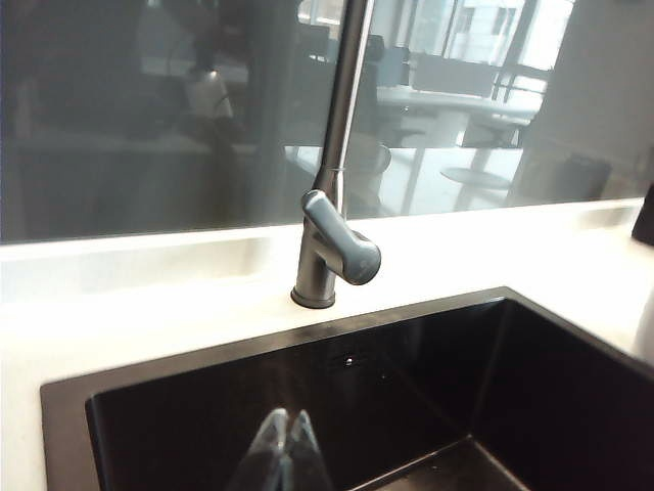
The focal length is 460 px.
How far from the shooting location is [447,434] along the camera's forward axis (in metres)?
0.578

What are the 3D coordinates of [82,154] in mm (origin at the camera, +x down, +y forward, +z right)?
(-78, 398, -216)

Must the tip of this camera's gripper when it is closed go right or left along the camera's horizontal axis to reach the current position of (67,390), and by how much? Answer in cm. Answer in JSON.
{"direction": "left", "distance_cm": 17.3}

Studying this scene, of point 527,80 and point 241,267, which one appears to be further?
point 527,80

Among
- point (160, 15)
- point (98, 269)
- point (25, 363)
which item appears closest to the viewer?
point (25, 363)

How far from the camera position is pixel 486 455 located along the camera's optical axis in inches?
22.77

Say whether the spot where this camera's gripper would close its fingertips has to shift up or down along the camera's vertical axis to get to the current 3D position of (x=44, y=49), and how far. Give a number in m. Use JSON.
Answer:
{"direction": "up", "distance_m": 0.189}

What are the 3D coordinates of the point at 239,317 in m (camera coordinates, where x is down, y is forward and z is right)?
(0.068, 0.443, -0.092)

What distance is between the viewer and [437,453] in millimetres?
574

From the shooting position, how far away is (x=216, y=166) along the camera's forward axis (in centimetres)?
46.3

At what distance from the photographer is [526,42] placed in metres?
0.607

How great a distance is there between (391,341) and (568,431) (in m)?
0.216

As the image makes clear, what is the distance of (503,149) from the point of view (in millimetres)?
672

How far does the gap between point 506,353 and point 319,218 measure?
1.065 ft

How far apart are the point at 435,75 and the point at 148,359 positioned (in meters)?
0.438

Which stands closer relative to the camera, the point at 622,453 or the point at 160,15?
the point at 160,15

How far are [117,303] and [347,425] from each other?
0.837 feet

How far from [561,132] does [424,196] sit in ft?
0.898

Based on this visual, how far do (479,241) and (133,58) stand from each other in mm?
519

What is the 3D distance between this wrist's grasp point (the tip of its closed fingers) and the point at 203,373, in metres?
0.287

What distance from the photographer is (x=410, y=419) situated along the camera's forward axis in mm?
527

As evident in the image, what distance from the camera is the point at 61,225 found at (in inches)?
16.22

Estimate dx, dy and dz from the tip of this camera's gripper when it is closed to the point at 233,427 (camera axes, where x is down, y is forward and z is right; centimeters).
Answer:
(11.4, 29.7, -7.7)

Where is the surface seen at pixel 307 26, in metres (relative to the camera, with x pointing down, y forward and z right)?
(-0.214, 0.453, -0.028)

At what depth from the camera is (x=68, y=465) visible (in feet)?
0.863

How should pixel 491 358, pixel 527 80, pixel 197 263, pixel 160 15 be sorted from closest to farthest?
1. pixel 160 15
2. pixel 197 263
3. pixel 491 358
4. pixel 527 80
